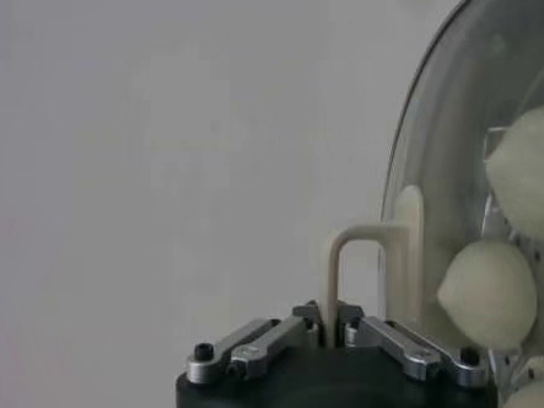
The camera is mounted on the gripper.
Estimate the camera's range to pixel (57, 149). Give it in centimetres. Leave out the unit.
53.5
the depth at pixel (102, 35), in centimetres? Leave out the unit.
53.1
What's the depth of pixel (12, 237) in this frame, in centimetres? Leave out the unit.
53.9
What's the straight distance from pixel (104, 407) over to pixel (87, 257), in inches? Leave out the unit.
7.6
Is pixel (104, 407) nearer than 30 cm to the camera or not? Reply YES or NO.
NO
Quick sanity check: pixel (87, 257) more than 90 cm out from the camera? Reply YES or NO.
NO
